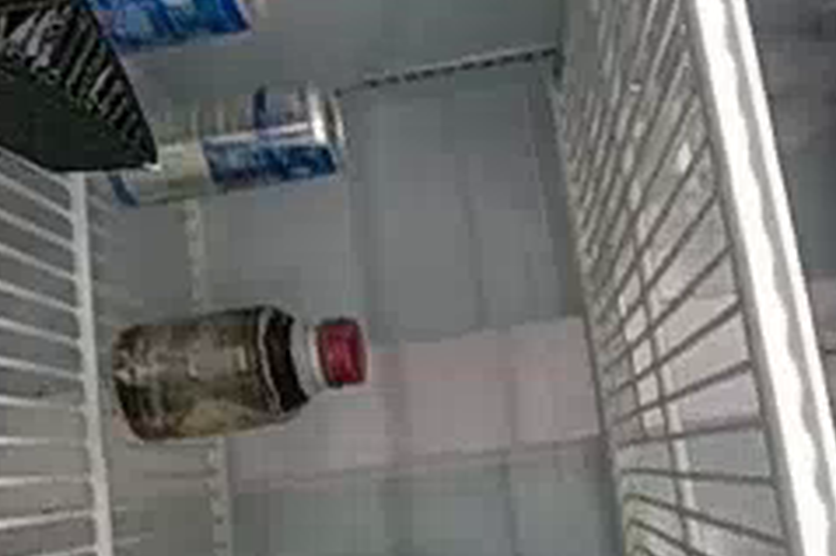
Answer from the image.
<question>I'd like to know the width of the bottle at (222,372). Use cm. Reply in plain English.</question>
<answer>6 centimetres, roughly.</answer>
<question>In this picture, how far from the camera is the bottle at (222,372)? Use cm. Reply in plain English.</question>
<answer>It's roughly 39 centimetres from the lens.</answer>
<question>What's the span of the bottle at (222,372) along its longest direction? Use cm. Reply in plain English.</question>
<answer>13 centimetres or so.</answer>
